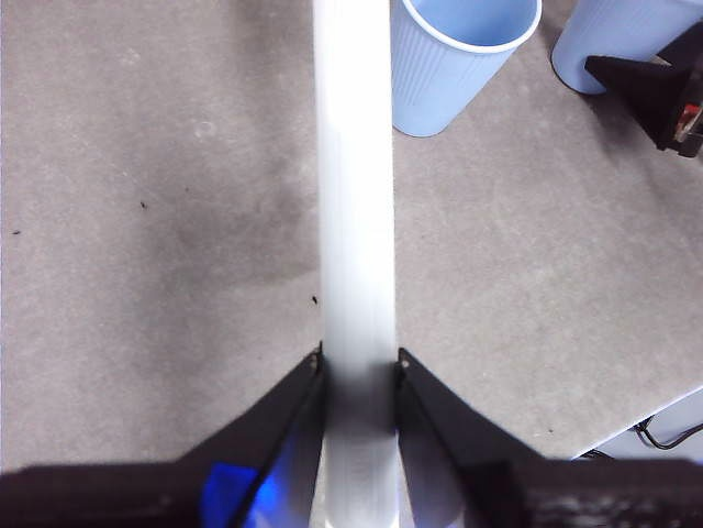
**Question:** distance from the spot at [32, 350] to the open tumbler @ [461, 61]? [meters] Number only.
**Answer:** 0.29

**Question:** distance from the spot at [539, 168] to the cup brush @ [357, 197]? [meters] Number only.
**Answer:** 0.30

**Question:** distance from the spot at [26, 400] to the spot at [597, 376]? [meters] Number only.
**Answer:** 0.35

**Question:** distance from the spot at [676, 278] to the spot at [546, 382]? [meters] Number only.
**Answer:** 0.14

**Question:** What is the distance between the camera and the open tumbler @ [461, 61]? [meters] Number only.
**Answer:** 0.27

**Question:** If you measured from the camera, would the cup brush @ [357, 197] or the spot at [676, 278] be closer?
**Answer:** cup brush @ [357, 197]

